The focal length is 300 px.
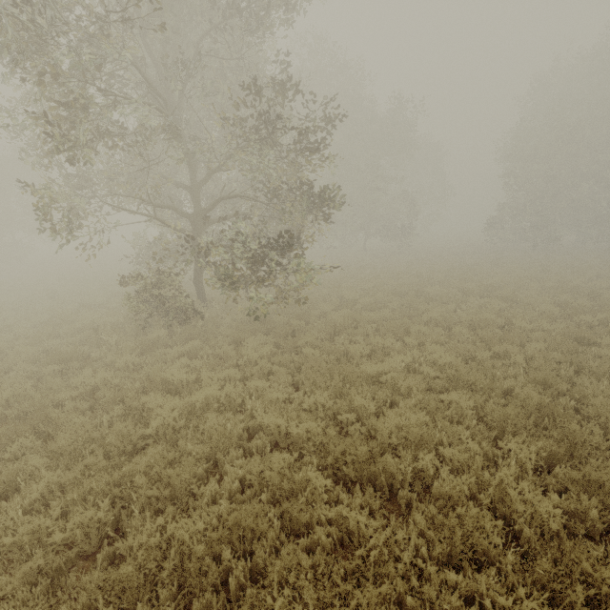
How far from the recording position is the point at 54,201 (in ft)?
28.3

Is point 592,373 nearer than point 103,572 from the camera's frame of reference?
No

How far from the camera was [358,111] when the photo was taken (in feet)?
91.1

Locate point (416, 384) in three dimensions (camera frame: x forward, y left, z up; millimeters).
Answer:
(6707, -2442, -1750)

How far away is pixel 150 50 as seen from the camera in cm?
1123

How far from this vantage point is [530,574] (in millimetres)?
3199

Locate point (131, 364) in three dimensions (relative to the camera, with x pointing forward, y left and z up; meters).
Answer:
(8.31, 4.74, -1.62)

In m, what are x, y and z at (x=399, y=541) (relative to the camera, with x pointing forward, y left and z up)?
(3.54, -1.10, -2.75)

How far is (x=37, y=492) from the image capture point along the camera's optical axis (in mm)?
4496

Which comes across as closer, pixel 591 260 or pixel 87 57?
pixel 87 57

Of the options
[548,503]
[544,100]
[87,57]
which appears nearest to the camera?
[548,503]

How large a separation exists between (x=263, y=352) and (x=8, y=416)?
5.80m

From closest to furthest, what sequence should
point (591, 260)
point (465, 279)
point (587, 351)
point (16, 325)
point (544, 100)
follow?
point (587, 351), point (16, 325), point (465, 279), point (591, 260), point (544, 100)

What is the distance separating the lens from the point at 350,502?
440 cm

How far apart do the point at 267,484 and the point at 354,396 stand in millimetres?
2411

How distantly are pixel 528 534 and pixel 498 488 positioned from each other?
55cm

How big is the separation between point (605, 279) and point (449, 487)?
727 inches

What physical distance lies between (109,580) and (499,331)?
11.8 m

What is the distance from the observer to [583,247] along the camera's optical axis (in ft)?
95.5

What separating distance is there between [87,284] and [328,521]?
2238 cm

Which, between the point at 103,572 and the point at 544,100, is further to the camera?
the point at 544,100

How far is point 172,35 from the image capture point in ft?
38.3

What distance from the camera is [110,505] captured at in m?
4.18
